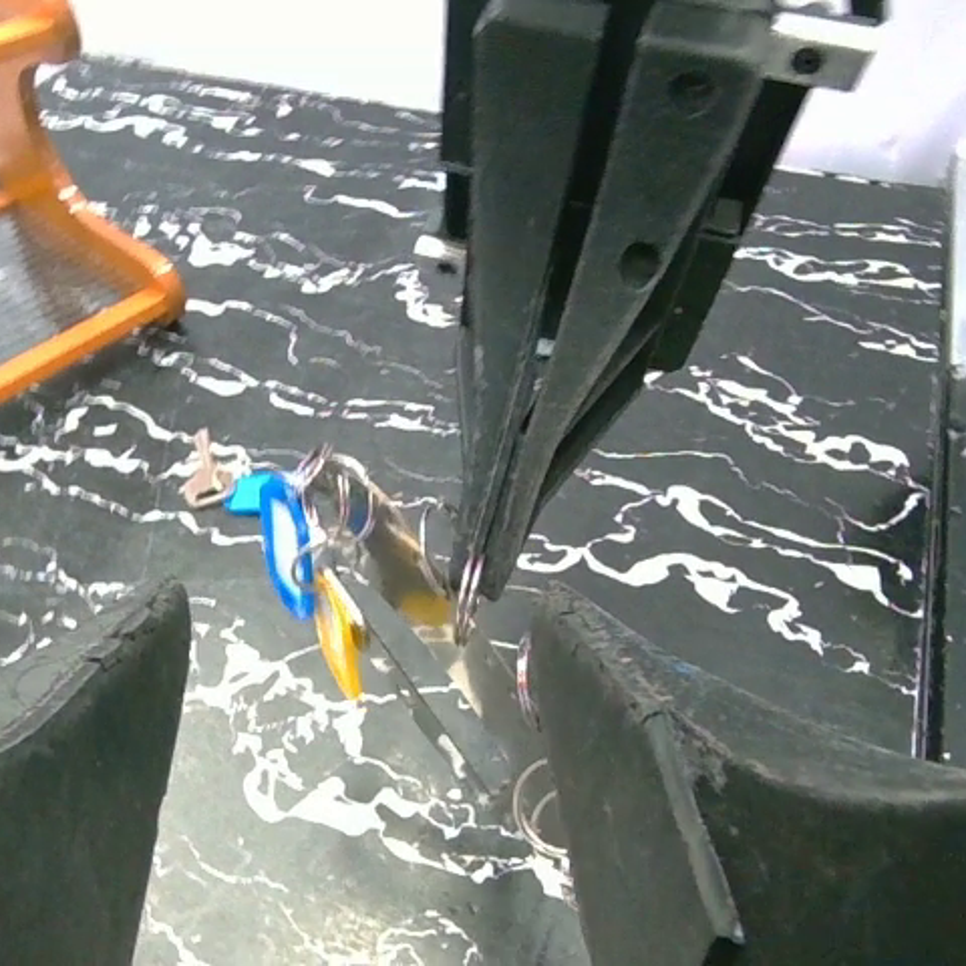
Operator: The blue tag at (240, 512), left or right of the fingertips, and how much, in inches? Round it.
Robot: Left: 2 in.
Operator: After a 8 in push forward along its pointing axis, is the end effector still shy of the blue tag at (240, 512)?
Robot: Nope.
